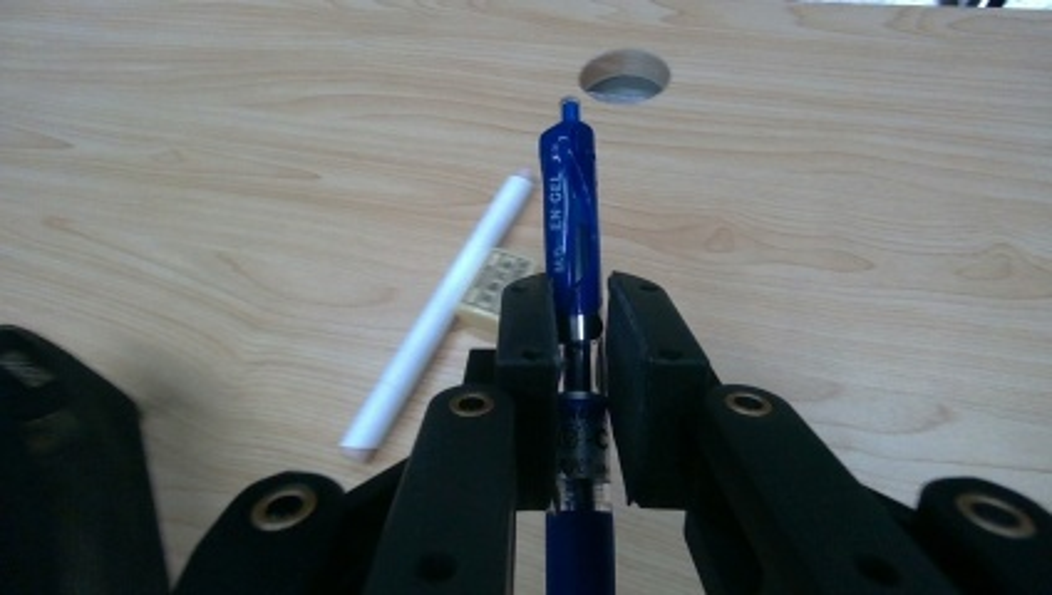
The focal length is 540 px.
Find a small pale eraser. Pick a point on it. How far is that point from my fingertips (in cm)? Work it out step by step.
Where the fingertips would meet: at (567, 328), depth ≈ 11.2 cm
Small pale eraser: at (504, 266), depth ≈ 21.9 cm
Ahead = object depth - fingertip depth = 21.9 - 11.2 = 10.7 cm
Right of the fingertips ≈ -1.7 cm
Down from the fingertips ≈ -1.9 cm
Distance = sqrt(ahead^2 + right^2 + down^2) = sqrt(10.7^2 + (-1.7)^2 + (-1.9)^2) = 11.0 cm
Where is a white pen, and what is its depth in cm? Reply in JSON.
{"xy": [378, 415], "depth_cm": 19.2}
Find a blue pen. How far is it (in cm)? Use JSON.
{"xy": [579, 516], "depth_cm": 8.6}
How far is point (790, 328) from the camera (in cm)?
20.2
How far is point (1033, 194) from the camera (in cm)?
22.2
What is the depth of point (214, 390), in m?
0.218
